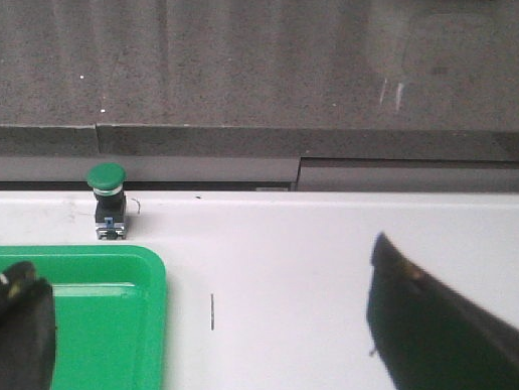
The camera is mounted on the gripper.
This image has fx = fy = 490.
Measured against the claw, the green button lies left.
In the pointing direction, the distance still to close between the jaws and the green tray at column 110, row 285 is 30.0 centimetres.
To be in line with the green tray, the fingertips should slide 8.8 centimetres left.
